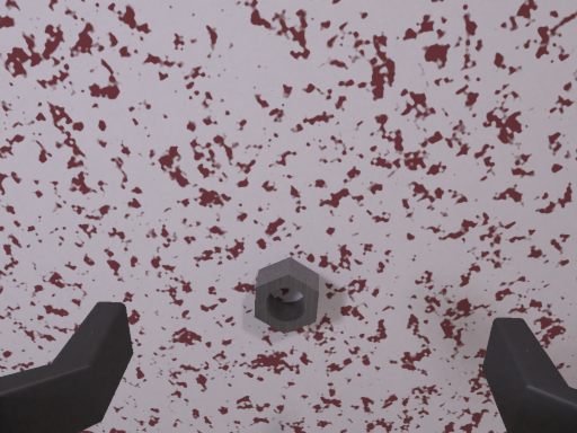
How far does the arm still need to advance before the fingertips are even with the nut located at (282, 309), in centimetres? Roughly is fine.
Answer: 12
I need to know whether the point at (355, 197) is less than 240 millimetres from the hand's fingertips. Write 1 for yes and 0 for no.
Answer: 1
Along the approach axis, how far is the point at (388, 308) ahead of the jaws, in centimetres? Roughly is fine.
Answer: 13
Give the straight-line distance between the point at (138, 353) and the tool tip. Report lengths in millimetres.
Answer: 200
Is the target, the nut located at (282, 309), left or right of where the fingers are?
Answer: left
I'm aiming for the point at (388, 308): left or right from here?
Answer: right
